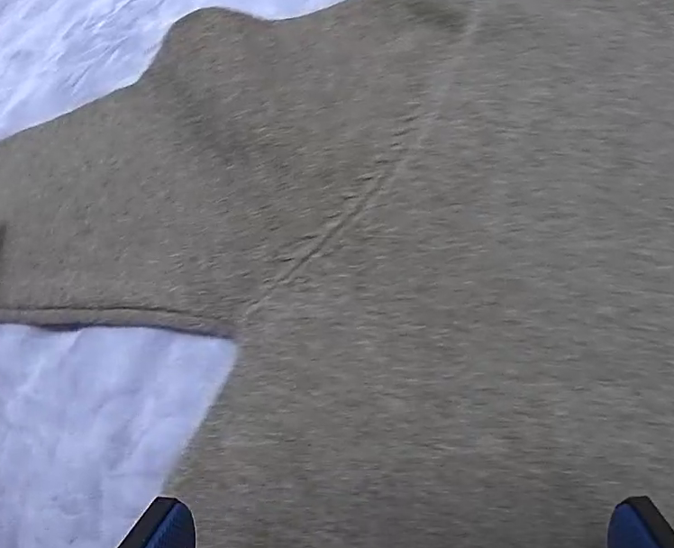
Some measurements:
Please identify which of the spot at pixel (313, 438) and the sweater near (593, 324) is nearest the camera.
Pretty sure it's the sweater near (593, 324).
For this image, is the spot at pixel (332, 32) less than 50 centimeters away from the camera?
Yes.
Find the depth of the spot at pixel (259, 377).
The spot at pixel (259, 377) sits about 18.9 centimeters away.
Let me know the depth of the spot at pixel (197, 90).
It's roughly 26.4 centimeters from the lens.
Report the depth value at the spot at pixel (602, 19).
20.5 centimeters.
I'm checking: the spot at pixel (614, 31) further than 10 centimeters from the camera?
Yes.
